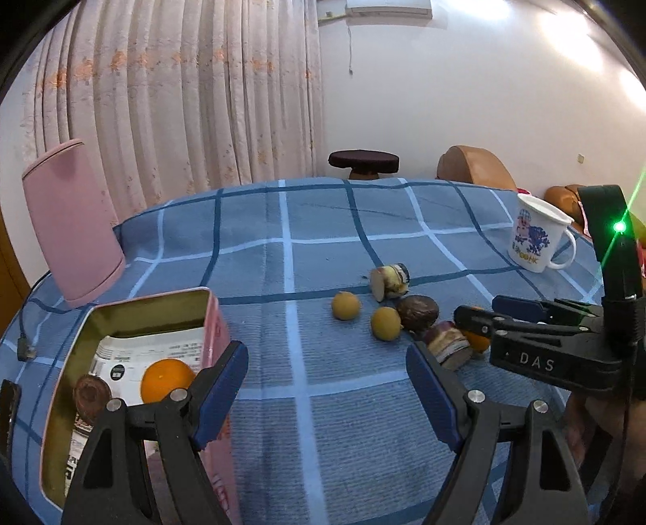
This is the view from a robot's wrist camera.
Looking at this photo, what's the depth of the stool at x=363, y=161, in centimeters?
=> 183.9 cm
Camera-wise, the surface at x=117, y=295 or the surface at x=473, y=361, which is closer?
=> The surface at x=473, y=361
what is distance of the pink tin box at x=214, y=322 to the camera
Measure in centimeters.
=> 16.7 cm
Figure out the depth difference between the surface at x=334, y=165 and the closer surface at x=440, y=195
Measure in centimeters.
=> 154.9 cm
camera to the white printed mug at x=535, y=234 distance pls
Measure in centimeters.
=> 24.8 cm
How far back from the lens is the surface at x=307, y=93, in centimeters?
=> 177.1 cm
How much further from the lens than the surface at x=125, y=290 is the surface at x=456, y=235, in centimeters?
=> 8.9 cm
